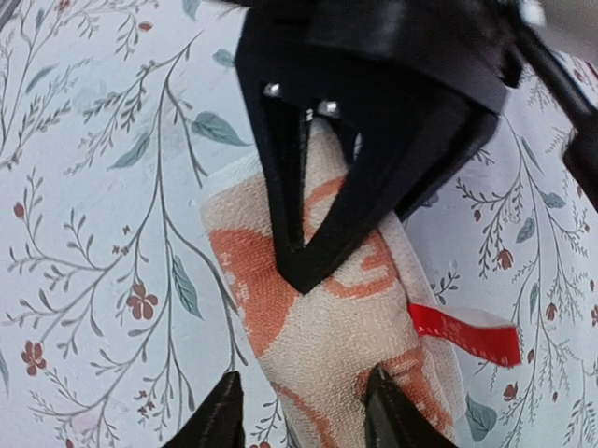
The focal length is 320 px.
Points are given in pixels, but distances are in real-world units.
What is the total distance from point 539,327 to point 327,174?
16.1 centimetres

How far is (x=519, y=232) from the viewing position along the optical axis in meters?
0.16

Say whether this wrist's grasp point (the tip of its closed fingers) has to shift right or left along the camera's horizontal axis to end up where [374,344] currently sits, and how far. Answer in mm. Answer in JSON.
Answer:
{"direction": "right", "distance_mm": 21}

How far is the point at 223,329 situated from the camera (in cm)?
12.8

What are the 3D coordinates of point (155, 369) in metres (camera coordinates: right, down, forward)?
(-0.064, 0.065, 0.120)

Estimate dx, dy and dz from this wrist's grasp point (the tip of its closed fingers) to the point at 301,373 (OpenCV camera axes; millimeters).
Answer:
(-1, -2, 4)

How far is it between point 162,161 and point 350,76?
109 mm

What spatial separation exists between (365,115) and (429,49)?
22 mm

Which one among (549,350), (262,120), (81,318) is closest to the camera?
(262,120)

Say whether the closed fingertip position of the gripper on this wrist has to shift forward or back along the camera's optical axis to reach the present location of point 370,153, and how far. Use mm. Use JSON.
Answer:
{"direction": "back", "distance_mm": 25}

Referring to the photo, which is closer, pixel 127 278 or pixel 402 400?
pixel 402 400

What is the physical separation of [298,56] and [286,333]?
8.3cm

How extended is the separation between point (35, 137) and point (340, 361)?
7.60 inches

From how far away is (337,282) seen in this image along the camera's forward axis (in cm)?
9.7

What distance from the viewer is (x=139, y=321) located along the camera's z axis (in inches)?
4.87

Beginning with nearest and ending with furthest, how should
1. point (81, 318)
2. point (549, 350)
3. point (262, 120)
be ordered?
point (262, 120)
point (81, 318)
point (549, 350)

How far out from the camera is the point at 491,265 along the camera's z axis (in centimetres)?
15.0

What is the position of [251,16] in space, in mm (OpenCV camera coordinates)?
(-14, -60, 78)

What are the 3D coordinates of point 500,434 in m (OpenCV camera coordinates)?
(0.114, 0.122, 0.129)

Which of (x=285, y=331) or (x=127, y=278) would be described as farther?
(x=127, y=278)

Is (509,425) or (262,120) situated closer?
(262,120)

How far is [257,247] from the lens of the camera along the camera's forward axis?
10.9 centimetres

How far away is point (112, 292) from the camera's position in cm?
12.5

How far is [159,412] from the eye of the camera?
0.379 feet

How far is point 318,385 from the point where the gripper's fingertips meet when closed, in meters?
0.005

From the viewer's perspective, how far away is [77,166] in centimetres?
13.5

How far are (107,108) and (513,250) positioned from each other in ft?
0.78
